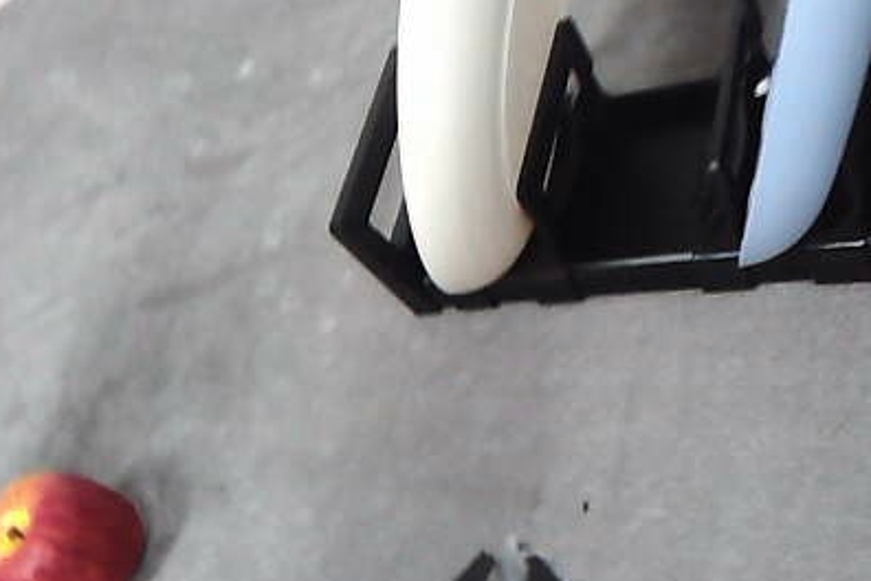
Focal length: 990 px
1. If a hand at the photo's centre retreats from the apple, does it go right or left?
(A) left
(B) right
B
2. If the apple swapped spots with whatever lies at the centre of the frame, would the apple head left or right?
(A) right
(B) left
A
